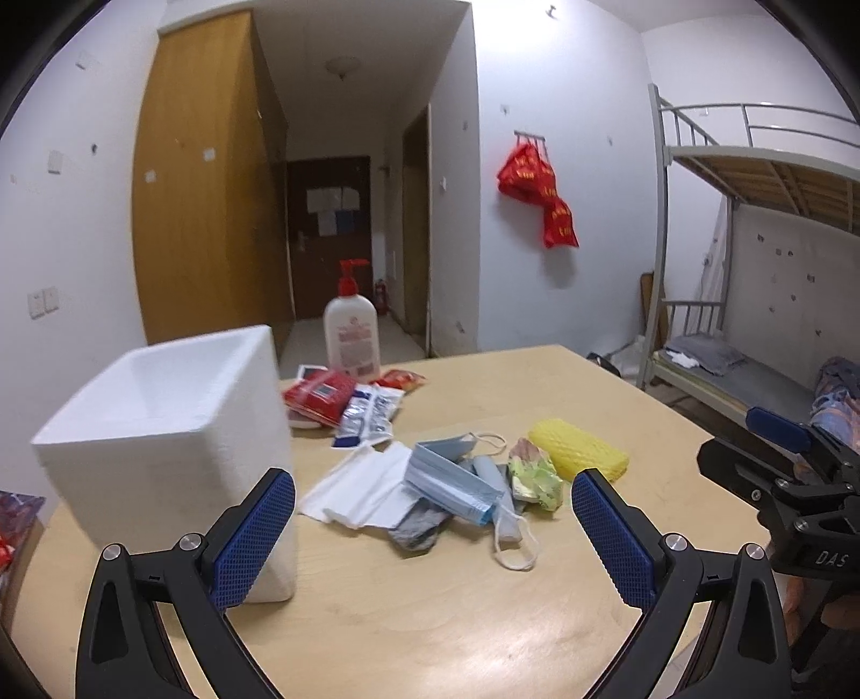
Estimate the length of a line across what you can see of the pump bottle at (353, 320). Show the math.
Physical size ≈ 8.3 cm
Edges: (323, 323), (377, 319)
Size in pixels = √((377 - 323)² + (323 - 319)²) = 54 px
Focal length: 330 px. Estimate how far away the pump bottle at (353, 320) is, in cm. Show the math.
Depth = focal length × physical size / size in pixels = 330 × 8.3 / 54 = 50.7 cm
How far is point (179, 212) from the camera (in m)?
1.142
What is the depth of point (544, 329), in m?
1.922
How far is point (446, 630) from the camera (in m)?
0.178
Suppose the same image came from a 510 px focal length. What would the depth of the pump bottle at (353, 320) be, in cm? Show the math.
Depth = focal length × physical size / size in pixels = 510 × 8.3 / 54 = 78.4 cm
